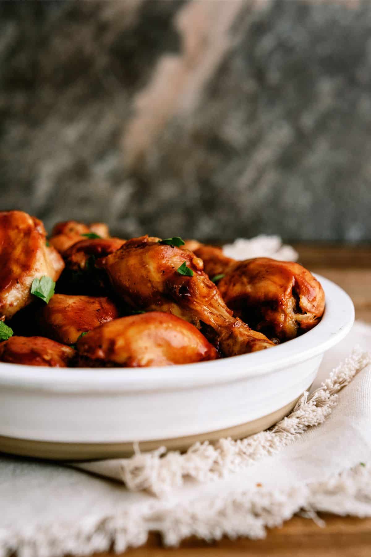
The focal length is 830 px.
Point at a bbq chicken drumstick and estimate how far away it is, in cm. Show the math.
Position in the image: (178, 291)
Edge pixels: (116, 251), (263, 348)
Size in pixels = √((263 − 116)² + (348 − 251)²) = 176 px
Real size ≈ 11.0 cm
Depth = focal length × real size / size in pixels = 830 × 11.0 / 176 = 51.9 cm
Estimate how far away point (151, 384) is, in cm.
42.5
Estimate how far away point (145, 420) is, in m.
0.45
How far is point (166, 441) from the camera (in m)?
0.46
